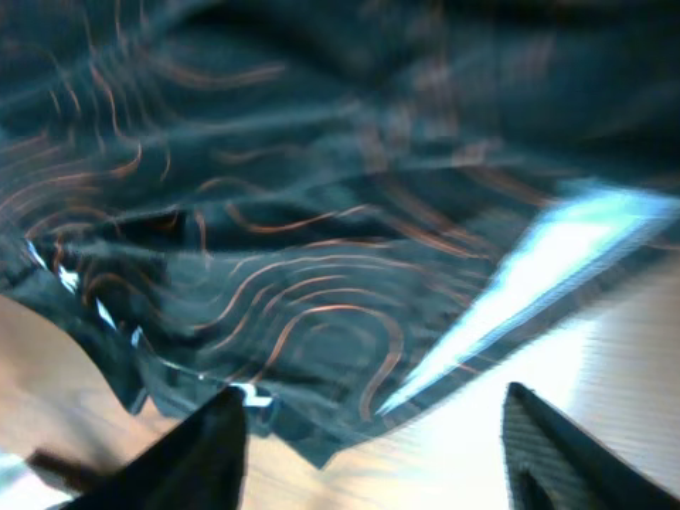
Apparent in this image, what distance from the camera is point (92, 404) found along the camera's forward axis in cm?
48.9

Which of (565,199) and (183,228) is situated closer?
(565,199)

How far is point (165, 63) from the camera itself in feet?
0.660

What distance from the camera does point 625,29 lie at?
12.3cm

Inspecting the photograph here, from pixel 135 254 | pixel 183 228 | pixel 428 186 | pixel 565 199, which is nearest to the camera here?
pixel 565 199

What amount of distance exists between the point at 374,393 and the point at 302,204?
0.124m

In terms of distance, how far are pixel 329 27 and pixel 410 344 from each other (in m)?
0.150

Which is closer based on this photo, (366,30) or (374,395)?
(366,30)

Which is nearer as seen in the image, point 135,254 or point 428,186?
point 428,186

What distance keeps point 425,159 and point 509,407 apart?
105 millimetres

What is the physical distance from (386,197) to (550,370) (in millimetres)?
108

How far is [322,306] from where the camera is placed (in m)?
0.245

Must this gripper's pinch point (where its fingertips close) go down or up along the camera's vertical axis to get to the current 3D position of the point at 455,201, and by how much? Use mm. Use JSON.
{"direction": "up", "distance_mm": 55}

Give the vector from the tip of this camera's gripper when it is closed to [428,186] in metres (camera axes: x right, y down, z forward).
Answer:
(0.029, -0.061, 0.083)

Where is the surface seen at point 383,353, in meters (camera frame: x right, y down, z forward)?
(0.023, 0.052, 0.245)

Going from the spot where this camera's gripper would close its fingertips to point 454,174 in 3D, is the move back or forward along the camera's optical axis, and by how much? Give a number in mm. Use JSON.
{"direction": "forward", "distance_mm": 76}

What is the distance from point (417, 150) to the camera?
171 mm

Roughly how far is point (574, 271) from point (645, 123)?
5.9cm

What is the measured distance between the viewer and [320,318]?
9.88 inches

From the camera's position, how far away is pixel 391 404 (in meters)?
0.266

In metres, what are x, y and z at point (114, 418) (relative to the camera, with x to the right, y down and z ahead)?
(-0.230, 0.167, 0.484)

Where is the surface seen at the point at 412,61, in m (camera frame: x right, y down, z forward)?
(0.025, -0.066, 0.154)

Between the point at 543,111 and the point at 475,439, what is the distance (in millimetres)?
185

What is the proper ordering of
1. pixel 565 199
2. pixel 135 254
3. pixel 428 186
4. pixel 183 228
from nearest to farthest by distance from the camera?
pixel 565 199 < pixel 428 186 < pixel 183 228 < pixel 135 254

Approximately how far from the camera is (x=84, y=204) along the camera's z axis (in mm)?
280

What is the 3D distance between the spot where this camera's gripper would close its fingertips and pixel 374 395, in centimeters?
18.1

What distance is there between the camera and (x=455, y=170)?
0.170m
